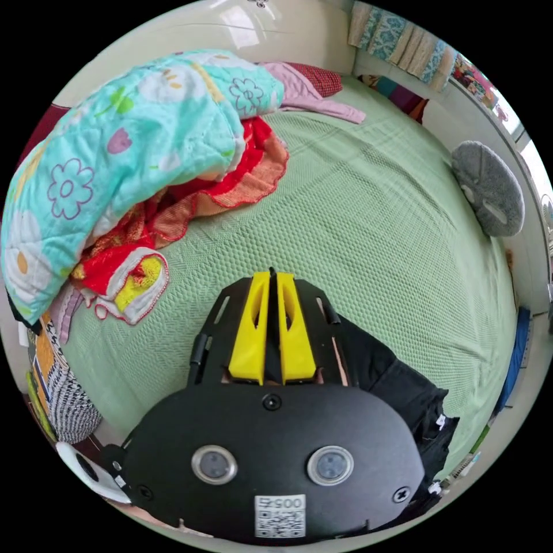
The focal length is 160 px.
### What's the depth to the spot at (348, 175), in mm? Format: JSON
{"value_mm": 208}

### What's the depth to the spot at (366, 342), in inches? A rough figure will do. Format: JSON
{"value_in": 6}

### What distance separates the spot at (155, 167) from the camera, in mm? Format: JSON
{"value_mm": 88}

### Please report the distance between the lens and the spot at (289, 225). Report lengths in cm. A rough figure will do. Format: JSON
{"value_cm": 18}

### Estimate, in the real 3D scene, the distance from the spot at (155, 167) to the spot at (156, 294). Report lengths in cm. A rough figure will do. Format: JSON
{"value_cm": 13}

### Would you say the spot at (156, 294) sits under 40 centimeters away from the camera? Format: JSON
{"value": true}

